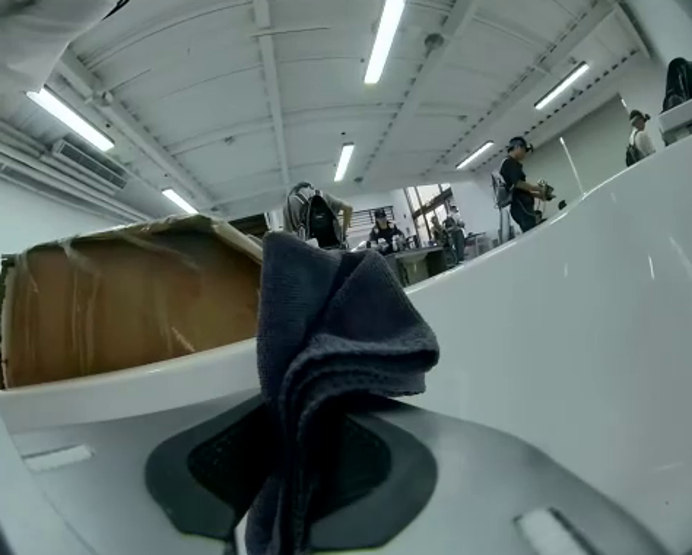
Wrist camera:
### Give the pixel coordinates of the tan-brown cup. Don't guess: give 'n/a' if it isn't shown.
n/a

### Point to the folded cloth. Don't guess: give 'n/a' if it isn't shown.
(335, 335)

